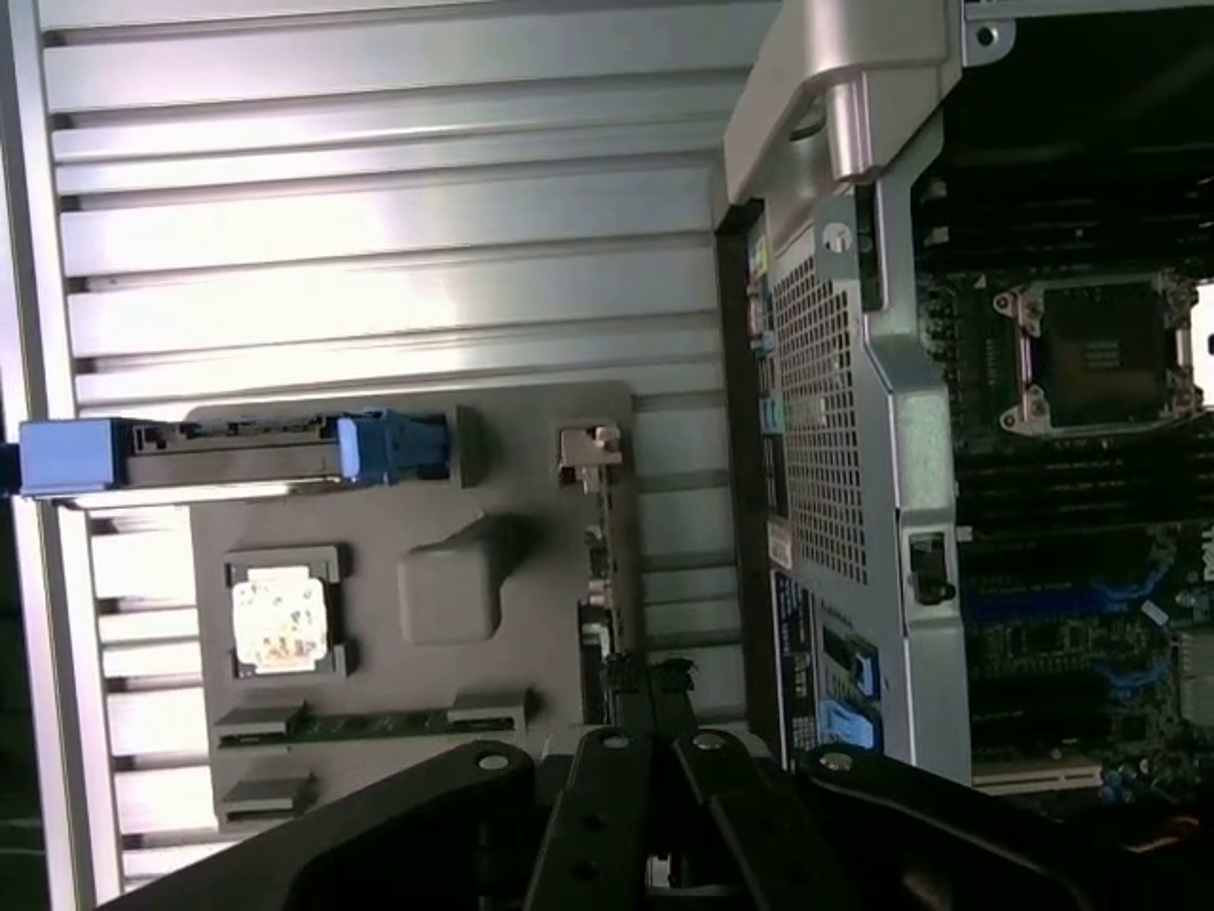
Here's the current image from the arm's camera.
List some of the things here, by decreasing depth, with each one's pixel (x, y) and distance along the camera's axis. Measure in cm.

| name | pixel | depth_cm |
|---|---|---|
| CPU processor | [1095, 353] | 35.2 |
| computer motherboard | [1059, 312] | 35.1 |
| CPU processor | [285, 604] | 34.8 |
| metal bracket | [837, 241] | 21.7 |
| metal bracket | [985, 42] | 20.5 |

